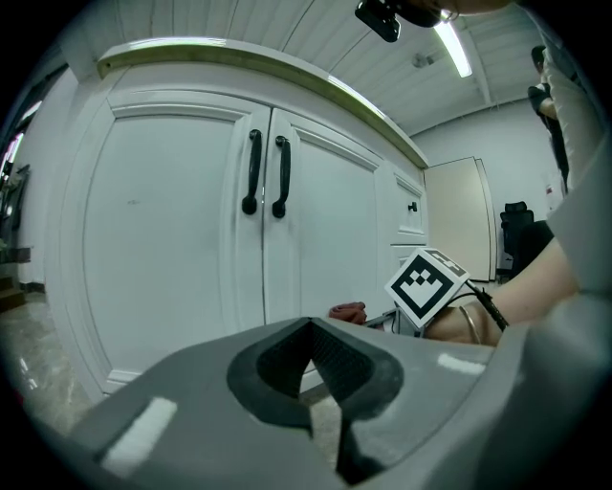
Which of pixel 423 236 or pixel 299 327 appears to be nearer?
pixel 299 327

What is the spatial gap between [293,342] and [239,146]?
223mm

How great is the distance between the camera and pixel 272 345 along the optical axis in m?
0.067

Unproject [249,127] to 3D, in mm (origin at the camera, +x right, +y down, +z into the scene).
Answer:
(-83, -168, 162)

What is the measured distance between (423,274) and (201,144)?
312 millimetres

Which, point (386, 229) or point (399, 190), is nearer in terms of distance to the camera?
point (386, 229)

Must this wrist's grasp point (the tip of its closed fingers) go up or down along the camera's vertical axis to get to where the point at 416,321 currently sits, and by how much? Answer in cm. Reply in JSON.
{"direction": "down", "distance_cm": 2.7}

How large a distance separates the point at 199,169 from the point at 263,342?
192 mm

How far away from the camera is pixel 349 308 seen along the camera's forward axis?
224mm

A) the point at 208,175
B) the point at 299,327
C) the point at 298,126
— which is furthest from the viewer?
the point at 298,126

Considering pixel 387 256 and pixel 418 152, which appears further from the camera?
pixel 418 152

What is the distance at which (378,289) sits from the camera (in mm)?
295

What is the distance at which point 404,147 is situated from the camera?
0.373 metres

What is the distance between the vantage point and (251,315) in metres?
0.164

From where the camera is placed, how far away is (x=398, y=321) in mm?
146

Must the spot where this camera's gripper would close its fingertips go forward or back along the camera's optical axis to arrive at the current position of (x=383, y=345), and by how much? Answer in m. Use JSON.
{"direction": "back", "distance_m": 0.047}

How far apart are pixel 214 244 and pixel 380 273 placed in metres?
0.310

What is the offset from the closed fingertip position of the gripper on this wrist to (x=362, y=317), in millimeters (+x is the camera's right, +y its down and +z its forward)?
(84, 66, 109)

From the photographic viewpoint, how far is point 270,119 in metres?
0.178

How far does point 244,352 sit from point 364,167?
0.355 metres

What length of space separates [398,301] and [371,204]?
0.691ft

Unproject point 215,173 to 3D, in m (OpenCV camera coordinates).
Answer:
(-0.113, -0.089, 0.148)

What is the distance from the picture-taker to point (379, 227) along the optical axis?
29.7 cm

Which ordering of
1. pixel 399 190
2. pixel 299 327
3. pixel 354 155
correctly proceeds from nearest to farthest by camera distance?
pixel 299 327, pixel 354 155, pixel 399 190

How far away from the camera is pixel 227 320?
0.150 m

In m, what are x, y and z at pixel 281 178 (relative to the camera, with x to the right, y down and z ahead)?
(-0.032, -0.082, 0.164)

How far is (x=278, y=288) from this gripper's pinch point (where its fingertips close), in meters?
0.087
